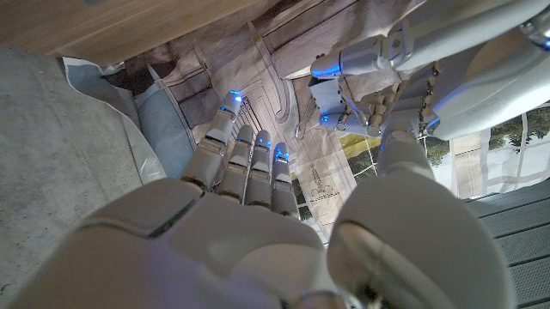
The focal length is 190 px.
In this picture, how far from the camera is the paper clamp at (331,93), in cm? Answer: 17.7
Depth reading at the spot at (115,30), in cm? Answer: 47.4
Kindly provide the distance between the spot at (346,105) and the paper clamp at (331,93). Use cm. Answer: 2.7
